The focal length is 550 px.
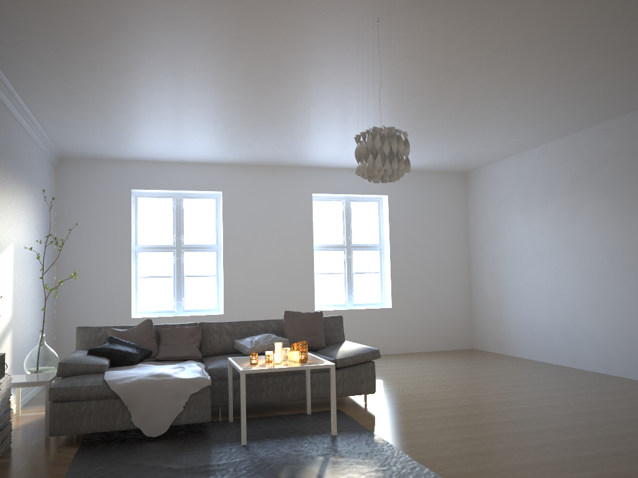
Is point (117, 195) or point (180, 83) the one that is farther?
point (117, 195)

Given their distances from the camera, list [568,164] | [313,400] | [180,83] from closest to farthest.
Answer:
[180,83]
[313,400]
[568,164]

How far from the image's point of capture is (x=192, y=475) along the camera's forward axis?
10.4ft

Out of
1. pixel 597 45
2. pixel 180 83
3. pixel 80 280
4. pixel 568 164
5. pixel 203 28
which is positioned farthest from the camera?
pixel 80 280

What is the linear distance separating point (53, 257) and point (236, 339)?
10.4ft

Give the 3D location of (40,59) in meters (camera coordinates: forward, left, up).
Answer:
(4.08, 2.06, 1.39)

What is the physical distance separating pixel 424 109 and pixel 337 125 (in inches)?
38.4

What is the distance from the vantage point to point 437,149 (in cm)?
721

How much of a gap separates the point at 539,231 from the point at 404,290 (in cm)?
218

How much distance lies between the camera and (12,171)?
499cm

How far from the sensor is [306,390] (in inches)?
181

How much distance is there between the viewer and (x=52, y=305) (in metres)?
6.90

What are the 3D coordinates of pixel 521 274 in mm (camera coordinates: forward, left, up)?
(7534, -2757, -361)

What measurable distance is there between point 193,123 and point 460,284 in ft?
16.2

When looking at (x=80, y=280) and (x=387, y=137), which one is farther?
(x=80, y=280)

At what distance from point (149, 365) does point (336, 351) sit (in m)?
1.66

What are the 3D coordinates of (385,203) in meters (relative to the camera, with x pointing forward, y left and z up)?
(8.54, -1.03, 0.69)

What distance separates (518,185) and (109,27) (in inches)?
226

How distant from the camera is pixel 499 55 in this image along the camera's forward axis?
4214 mm

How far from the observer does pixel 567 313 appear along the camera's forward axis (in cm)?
668

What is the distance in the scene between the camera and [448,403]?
485 centimetres

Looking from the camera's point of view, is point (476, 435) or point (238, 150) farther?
point (238, 150)

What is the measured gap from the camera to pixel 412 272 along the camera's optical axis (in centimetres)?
846
